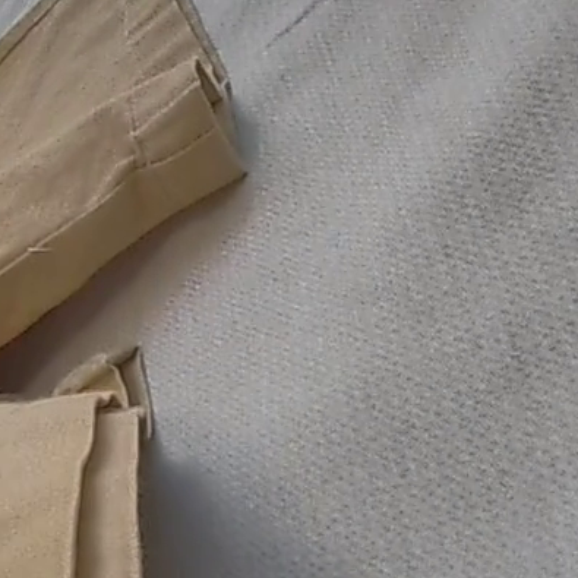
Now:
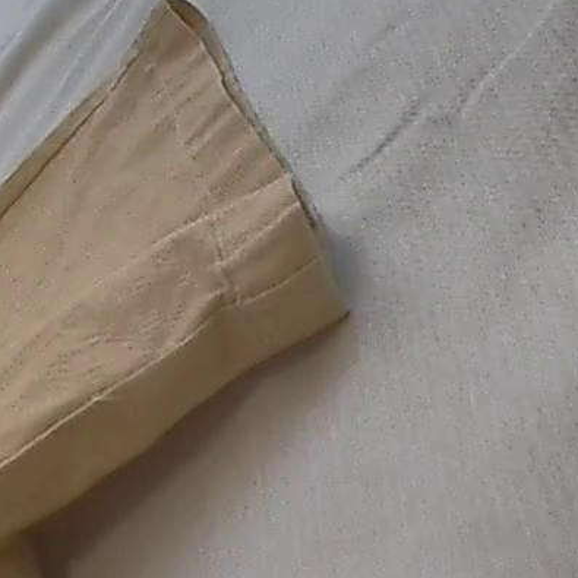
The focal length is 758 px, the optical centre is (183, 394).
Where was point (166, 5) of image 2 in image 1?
out of view
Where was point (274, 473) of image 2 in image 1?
[200, 279]
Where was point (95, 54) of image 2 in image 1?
out of view
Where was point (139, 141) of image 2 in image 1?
[92, 30]
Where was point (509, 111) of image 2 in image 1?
out of view
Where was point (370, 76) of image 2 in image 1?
out of view
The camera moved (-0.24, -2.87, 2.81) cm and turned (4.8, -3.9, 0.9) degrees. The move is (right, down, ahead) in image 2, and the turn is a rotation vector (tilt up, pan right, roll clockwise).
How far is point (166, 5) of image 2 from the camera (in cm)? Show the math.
In image 1: out of view, so can't triangulate
Depth ≈ 29.5 cm
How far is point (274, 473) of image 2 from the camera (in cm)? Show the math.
In image 1: (200, 279)
Lens distortion: small
Corrected for the turn = (200, 279) rotated by (-4.8, 3.9, -0.9) degrees = (250, 342)
Disparity in y = 342 - 473 = -131 px
Pixels from centre = 342 - 394 = -52 px
Depth = (focal length × move down - pixels from centre × move ahead) / disparity = (758 × (-2.87) - (-52) × 2.81) / (-131) = (-2175.46 - (-146.12)) / (-131) = -2029.34 / (-131) = 15.5 cm
